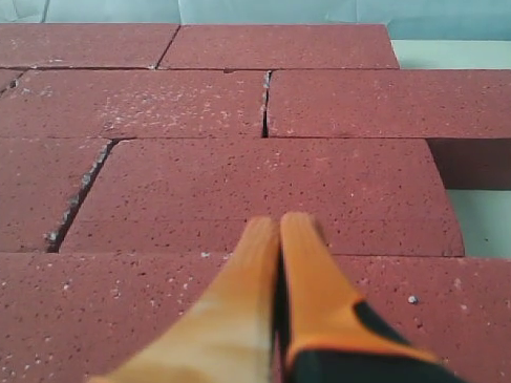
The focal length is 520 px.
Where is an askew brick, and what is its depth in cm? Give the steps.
Pixel: (164, 195)
Endpoints: (89, 194), (446, 198)
Size in pixels = √((446 - 89)² + (198 - 194)²) = 357 px
Physical size ≈ 23.4 cm
Distance = focal length × physical size / size in pixels = 520 × 23.4 / 357 = 34.1 cm
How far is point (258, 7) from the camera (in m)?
0.705
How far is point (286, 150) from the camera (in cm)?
38.4
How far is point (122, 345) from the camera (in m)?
0.246
